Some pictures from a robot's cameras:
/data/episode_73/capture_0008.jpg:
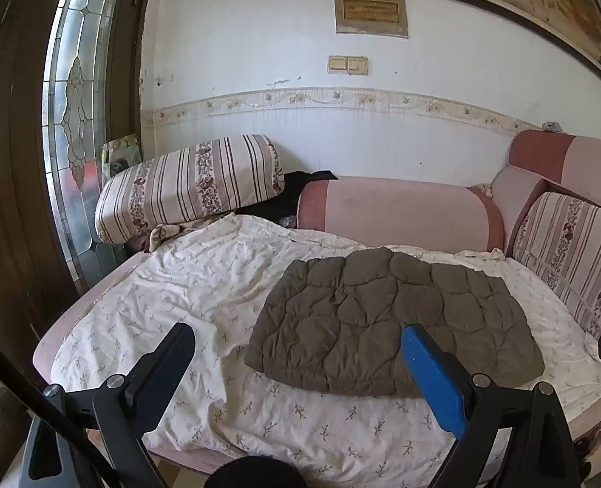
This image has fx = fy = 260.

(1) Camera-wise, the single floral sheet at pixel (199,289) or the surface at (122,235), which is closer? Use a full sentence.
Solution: From the camera's viewpoint, the closer of the single floral sheet at pixel (199,289) and the surface at (122,235) is the single floral sheet at pixel (199,289).
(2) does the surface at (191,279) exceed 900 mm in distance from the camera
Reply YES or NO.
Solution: NO.
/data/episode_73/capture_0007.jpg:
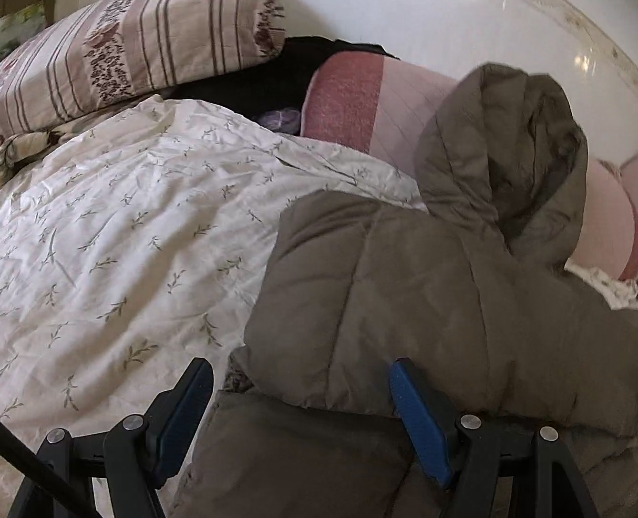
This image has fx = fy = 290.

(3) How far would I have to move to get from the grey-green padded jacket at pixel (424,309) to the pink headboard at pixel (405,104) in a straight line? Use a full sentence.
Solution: The real-world distance between the grey-green padded jacket at pixel (424,309) and the pink headboard at pixel (405,104) is approximately 333 mm.
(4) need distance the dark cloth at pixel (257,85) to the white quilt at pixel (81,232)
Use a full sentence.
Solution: The 3D distance between the dark cloth at pixel (257,85) and the white quilt at pixel (81,232) comes to 354 mm.
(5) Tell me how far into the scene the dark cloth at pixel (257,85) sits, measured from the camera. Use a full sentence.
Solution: The dark cloth at pixel (257,85) sits 420 mm from the camera.
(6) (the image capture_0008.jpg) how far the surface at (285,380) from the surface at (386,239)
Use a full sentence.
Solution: The vector from the surface at (285,380) to the surface at (386,239) has a length of 641 mm.
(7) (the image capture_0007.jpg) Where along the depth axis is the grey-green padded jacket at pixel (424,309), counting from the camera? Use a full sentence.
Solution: The picture puts the grey-green padded jacket at pixel (424,309) at a depth of 145 mm.
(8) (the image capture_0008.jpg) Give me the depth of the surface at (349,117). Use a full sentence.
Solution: From the look of it, the surface at (349,117) is 1023 mm from the camera.
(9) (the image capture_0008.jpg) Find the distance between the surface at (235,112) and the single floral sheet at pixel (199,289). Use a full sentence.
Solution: The distance separating the surface at (235,112) and the single floral sheet at pixel (199,289) is roughly 874 mm.
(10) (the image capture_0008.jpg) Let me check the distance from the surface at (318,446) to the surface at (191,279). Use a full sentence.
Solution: Between the surface at (318,446) and the surface at (191,279), the distance is 534 mm.
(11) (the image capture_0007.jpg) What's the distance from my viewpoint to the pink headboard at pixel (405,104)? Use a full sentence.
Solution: Looking through the camera, the pink headboard at pixel (405,104) is about 362 mm away.
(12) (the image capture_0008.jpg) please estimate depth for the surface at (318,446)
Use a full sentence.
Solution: In camera coordinates, the surface at (318,446) has a depth of 275 mm.
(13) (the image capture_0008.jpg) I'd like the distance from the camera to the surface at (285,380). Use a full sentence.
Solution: In camera coordinates, the surface at (285,380) has a depth of 349 mm.
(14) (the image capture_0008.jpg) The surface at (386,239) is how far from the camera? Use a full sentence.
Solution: The distance between the lens and the surface at (386,239) is 862 mm.
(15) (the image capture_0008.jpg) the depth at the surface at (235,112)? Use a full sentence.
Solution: The picture puts the surface at (235,112) at a depth of 1090 mm.
